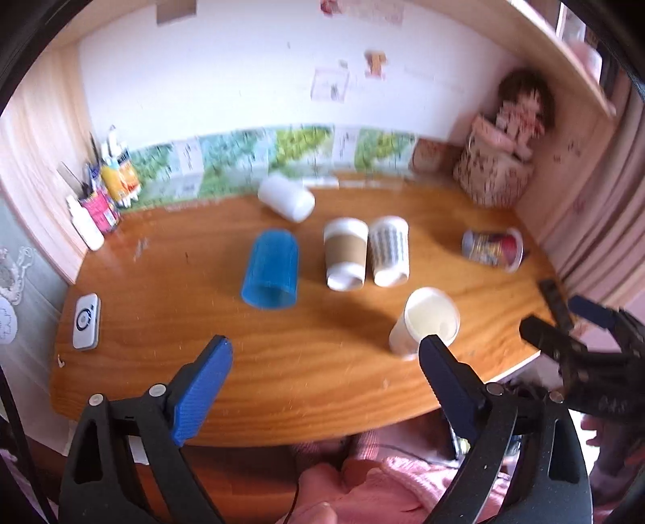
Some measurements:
3D dist the surface at (448, 314) to the surface at (293, 86): 49 cm.
the surface at (448, 314) depth (from camera): 27 cm.
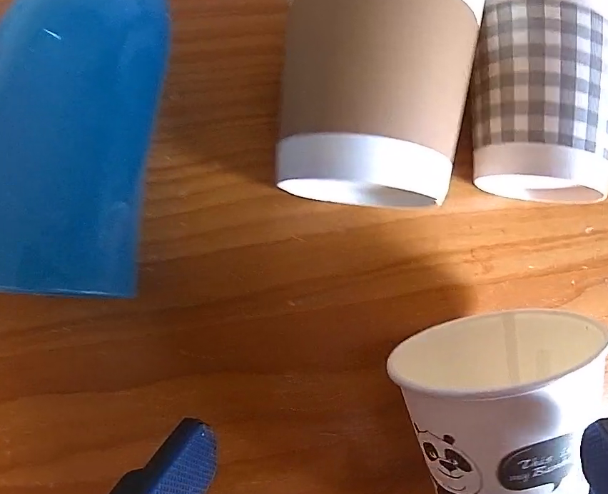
3D dist the surface at (295, 416) to the wooden table near (266, 320): 4 cm.
the wooden table near (266, 320) depth (from camera): 15 cm.
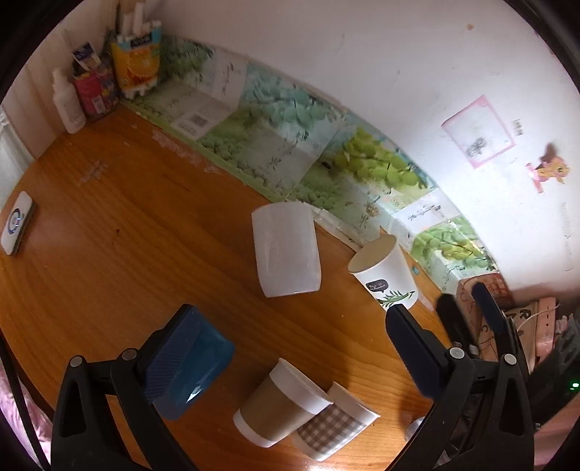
3D dist the checked cup near (334, 424) to the brown-sleeved cup near (279, 402): 7 cm.
the frosted tumbler near (286, 250) depth (from camera): 21 cm.
